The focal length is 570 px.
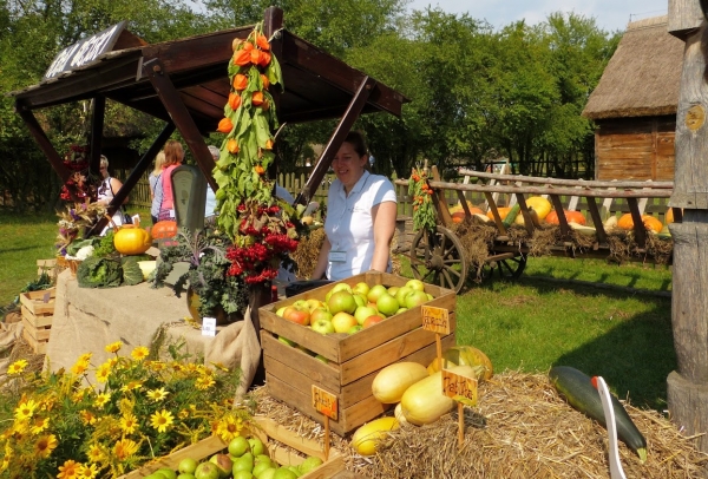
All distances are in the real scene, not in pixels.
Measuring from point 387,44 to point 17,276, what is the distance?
1622cm

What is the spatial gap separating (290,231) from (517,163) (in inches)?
1070

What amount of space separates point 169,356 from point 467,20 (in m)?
22.9

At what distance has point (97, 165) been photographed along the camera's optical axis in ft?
17.6

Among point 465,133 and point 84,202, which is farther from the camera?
point 465,133

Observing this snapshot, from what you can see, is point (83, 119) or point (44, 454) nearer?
point (44, 454)

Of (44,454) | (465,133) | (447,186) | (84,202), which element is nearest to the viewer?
(44,454)

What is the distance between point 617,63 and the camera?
18.3 meters

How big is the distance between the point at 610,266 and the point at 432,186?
12.0ft

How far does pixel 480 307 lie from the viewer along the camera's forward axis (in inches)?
272

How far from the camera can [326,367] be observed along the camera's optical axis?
224 centimetres

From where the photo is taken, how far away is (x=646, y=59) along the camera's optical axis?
17625 millimetres

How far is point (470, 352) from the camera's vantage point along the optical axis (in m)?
2.51

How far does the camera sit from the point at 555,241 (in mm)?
6461

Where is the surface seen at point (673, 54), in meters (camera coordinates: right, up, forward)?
(9.55, 5.52, 16.91)

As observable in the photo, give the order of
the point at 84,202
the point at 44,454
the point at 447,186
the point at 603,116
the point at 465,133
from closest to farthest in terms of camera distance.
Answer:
the point at 44,454, the point at 84,202, the point at 447,186, the point at 603,116, the point at 465,133

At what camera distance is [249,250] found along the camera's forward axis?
2596 mm

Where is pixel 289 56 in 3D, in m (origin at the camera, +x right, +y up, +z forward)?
(-0.32, 0.91, 2.80)

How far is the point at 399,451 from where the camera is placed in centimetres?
206

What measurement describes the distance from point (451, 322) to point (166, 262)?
1.83 m

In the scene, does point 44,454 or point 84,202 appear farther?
point 84,202

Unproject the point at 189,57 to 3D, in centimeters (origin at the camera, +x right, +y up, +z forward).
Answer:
(-80, 88, 274)

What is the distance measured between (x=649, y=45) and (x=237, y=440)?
19.9 metres
